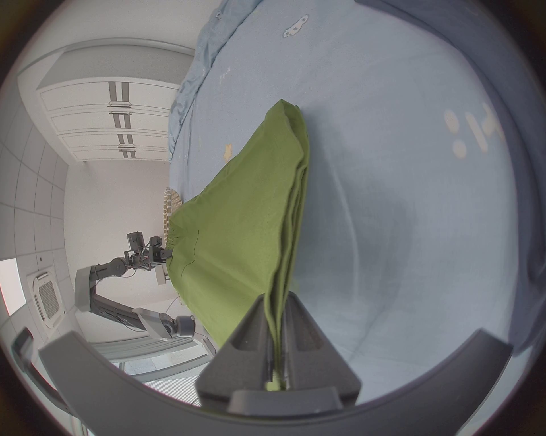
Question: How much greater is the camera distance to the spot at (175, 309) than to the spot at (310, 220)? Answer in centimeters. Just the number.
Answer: 255.0

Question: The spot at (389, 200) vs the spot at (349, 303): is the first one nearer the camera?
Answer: Yes.

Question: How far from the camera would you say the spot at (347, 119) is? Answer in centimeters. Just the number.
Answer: 9.6

